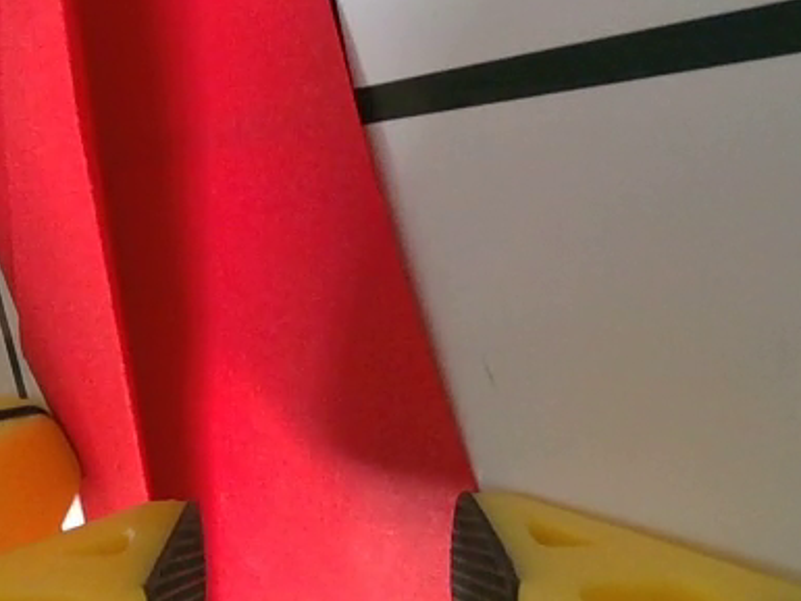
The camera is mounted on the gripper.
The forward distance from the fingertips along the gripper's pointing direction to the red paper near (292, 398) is 0.02 m.
